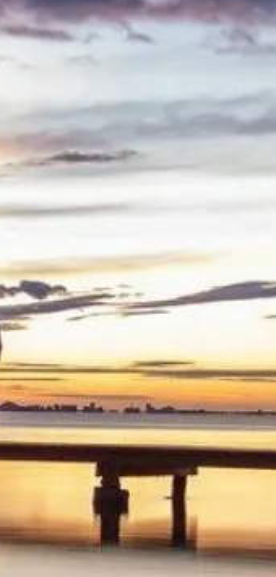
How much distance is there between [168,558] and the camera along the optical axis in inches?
972

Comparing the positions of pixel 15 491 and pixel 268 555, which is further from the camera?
pixel 15 491

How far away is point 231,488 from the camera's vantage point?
47550 millimetres

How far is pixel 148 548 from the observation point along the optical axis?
1030 inches

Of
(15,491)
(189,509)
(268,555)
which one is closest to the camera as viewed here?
(268,555)

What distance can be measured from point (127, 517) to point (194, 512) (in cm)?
283

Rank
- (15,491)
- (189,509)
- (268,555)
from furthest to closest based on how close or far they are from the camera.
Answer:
1. (15,491)
2. (189,509)
3. (268,555)

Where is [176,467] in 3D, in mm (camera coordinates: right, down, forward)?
(609, 2842, 30253)

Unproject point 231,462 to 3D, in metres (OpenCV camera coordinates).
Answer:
(1.38, 2.56, 27.99)

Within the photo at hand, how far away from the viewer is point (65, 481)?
50040mm

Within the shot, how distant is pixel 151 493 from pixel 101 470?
38.7 ft

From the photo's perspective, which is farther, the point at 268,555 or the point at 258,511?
the point at 258,511

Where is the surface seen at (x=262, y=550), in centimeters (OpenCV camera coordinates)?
(172, 361, 2631)

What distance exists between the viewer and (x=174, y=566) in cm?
2372

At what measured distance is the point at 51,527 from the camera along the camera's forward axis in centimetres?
3062

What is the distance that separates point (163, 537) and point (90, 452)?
6.89 ft

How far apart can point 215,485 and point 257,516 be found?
14.7m

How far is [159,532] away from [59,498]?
11337 millimetres

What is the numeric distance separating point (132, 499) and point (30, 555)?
13.8 metres

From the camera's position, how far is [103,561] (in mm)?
24165

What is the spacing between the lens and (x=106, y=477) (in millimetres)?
30006

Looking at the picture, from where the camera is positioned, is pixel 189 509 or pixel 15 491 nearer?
pixel 189 509

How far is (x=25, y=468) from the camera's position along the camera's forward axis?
201ft
